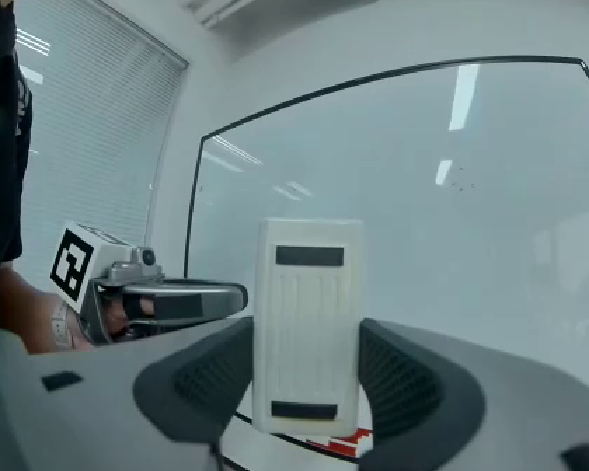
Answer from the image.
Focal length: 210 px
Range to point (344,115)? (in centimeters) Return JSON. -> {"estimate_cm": 45.5}
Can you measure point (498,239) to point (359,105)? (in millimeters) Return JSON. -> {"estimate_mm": 411}
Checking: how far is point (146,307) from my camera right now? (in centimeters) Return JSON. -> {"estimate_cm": 15.4}
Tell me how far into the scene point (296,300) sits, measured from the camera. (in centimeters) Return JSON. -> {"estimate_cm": 11.0}
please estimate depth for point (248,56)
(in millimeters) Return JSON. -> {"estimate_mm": 1158}
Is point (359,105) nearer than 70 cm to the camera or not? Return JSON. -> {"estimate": true}
